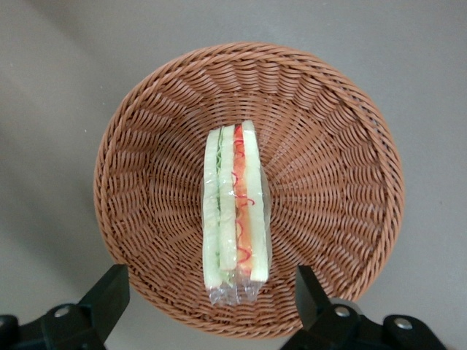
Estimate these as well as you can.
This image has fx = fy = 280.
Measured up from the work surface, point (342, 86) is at 5.7 cm.
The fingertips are 16.5 cm off the work surface.
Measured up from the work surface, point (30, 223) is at 0.0 cm.
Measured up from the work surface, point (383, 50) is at 0.0 cm.
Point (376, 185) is 4.7 cm above the work surface.
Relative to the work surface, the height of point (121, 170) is 4.0 cm.
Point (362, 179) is 3.3 cm above the work surface.
